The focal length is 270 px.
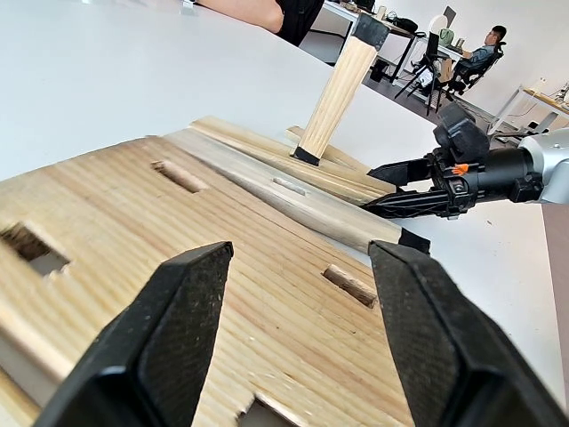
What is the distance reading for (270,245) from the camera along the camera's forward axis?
17.8cm

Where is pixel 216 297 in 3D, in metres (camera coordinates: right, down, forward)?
(-0.024, 0.021, 0.086)

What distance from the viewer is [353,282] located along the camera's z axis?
182mm

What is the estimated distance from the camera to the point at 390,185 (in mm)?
296

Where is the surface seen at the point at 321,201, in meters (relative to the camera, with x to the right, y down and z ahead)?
(0.026, -0.026, 0.238)

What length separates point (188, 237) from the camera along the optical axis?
0.16 meters

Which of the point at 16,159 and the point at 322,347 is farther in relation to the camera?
the point at 16,159

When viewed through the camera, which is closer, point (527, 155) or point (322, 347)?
point (322, 347)

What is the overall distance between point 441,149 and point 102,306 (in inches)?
11.39

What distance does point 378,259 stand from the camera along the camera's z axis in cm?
8.9

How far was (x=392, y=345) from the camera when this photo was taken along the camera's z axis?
79 millimetres

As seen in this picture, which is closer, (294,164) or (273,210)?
(273,210)

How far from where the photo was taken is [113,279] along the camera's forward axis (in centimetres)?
12.8

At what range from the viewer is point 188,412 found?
0.07 metres

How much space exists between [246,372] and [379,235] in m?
0.16

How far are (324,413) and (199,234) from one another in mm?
115

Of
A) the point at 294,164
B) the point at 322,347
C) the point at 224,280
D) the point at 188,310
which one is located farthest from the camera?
the point at 294,164

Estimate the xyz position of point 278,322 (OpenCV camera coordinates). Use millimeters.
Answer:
(-7, 48, 141)

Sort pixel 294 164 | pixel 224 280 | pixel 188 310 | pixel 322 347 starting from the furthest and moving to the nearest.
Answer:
1. pixel 294 164
2. pixel 322 347
3. pixel 224 280
4. pixel 188 310

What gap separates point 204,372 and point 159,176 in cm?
15.2

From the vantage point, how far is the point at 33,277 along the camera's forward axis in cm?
11.7

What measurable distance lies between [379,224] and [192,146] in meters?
0.18

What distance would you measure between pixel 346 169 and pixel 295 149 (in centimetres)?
6.0
